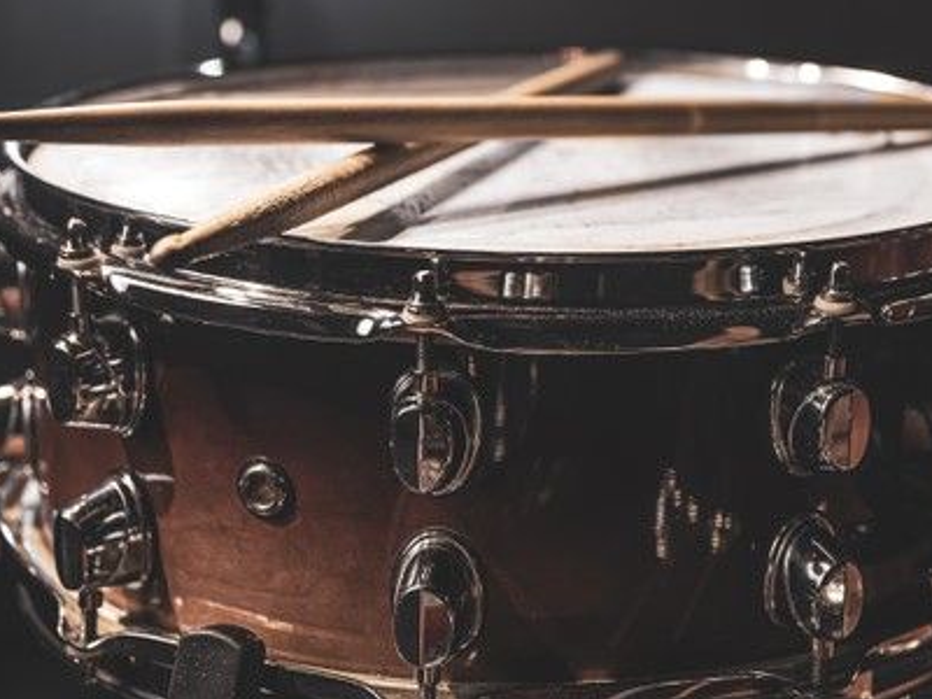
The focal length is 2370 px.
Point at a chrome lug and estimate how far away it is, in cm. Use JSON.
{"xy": [814, 581], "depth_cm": 80.0}
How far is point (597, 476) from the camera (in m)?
0.787
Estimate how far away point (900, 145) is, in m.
0.978
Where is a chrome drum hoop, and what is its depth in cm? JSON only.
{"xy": [569, 285], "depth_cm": 76.5}
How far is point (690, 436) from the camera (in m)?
0.789
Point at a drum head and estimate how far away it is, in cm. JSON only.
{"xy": [579, 168], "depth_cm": 92.7}
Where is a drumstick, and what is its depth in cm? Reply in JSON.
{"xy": [352, 178], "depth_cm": 82.1}
